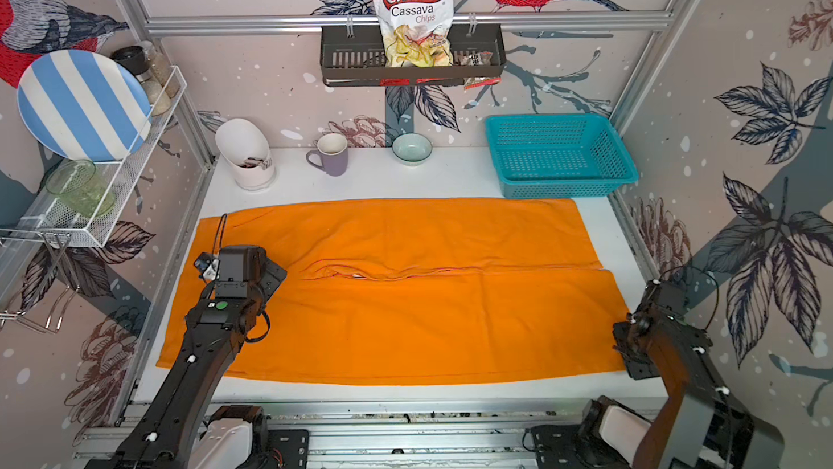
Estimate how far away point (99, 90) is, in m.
0.761
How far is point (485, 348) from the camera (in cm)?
86.9
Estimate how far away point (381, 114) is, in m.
1.200
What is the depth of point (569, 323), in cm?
90.1
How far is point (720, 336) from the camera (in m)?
0.847
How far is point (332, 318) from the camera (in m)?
0.914
